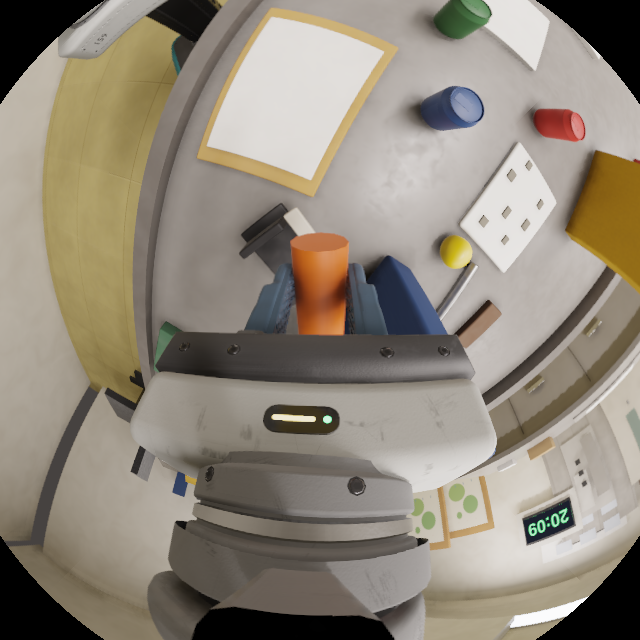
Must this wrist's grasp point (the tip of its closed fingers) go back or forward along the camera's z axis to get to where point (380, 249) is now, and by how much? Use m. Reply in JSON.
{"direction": "forward", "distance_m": 0.221}

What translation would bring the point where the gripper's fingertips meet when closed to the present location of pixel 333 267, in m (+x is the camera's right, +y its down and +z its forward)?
(0.007, 0.001, -0.030)

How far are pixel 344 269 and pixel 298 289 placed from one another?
0.032 meters

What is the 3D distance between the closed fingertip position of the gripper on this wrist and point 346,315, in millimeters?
282

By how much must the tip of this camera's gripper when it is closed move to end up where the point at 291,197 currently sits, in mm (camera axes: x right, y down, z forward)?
(-45, -162, 170)

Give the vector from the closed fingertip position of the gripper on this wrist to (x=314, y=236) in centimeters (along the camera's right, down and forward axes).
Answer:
(-0.4, -2.3, -1.7)

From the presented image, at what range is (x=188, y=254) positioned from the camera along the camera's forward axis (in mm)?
392

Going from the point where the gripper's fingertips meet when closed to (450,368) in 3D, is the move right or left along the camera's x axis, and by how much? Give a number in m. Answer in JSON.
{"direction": "right", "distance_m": 0.041}

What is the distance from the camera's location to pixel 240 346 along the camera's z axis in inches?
2.96

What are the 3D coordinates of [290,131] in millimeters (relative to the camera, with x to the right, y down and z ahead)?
(-42, -269, 254)

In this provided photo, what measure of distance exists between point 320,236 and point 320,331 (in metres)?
0.064

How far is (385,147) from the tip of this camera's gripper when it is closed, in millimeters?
271

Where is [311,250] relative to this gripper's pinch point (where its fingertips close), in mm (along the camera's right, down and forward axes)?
(-5, -7, -36)

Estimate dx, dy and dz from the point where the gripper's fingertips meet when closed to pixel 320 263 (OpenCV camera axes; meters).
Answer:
(0.000, 0.000, -0.033)

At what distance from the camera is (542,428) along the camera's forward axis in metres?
0.907

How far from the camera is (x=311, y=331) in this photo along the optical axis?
0.528 ft

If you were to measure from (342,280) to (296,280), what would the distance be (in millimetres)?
29

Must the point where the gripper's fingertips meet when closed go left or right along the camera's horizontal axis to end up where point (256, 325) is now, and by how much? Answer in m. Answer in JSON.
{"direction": "left", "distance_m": 0.029}

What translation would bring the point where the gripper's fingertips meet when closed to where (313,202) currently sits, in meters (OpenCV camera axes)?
(-0.011, -0.154, 0.175)

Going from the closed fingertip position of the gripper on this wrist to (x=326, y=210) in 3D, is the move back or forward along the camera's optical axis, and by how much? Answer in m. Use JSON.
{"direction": "forward", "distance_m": 0.183}
